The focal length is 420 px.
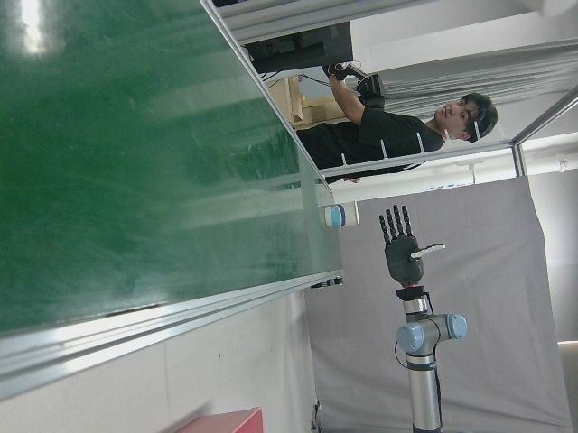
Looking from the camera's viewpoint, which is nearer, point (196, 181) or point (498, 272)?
point (196, 181)

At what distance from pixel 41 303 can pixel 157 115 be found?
133mm

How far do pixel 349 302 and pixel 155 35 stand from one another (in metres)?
1.516

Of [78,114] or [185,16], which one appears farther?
[185,16]

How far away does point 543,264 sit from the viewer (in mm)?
1535

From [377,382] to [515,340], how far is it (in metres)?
0.532

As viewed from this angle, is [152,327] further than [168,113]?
No

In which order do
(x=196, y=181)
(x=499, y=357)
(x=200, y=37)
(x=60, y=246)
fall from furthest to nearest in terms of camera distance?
(x=499, y=357)
(x=200, y=37)
(x=196, y=181)
(x=60, y=246)

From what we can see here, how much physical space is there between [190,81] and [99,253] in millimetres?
168

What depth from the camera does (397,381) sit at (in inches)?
63.16

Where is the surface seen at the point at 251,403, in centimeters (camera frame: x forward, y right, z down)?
(92.6, -8.7, 41.7)

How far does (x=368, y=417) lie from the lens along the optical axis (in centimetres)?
161.6

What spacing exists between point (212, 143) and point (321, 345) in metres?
1.483

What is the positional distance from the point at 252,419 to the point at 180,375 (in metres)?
0.139

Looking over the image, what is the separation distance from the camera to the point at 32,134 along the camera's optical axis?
0.490 feet

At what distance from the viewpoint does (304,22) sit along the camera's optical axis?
641 millimetres

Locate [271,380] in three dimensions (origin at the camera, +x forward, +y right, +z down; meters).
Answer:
(1.089, -0.050, 0.429)

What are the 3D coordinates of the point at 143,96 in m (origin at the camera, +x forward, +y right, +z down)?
(0.230, -0.081, -0.066)

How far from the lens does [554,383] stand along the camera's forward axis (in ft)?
4.900

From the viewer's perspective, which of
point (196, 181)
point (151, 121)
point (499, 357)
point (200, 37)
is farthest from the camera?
point (499, 357)

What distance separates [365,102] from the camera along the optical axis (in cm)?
198.6

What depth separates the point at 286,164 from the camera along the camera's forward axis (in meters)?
0.661

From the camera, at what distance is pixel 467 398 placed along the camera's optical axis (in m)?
1.547
